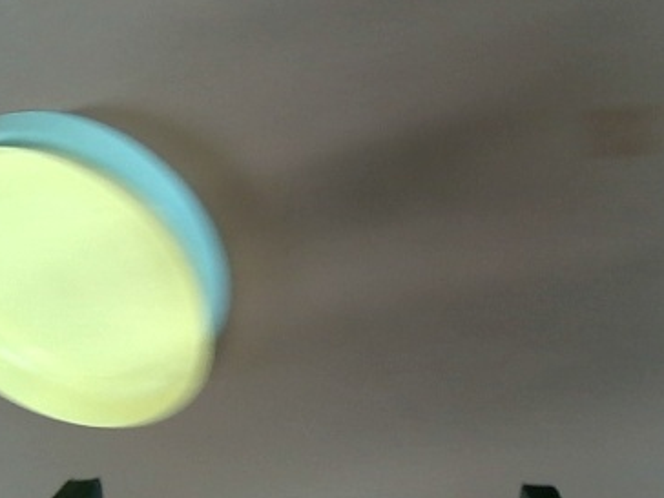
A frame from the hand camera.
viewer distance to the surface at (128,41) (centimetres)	35.0
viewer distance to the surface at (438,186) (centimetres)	34.5
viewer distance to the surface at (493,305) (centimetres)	37.0
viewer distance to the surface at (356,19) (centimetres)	31.5
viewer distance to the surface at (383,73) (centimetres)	32.4
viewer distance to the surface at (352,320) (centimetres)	39.9
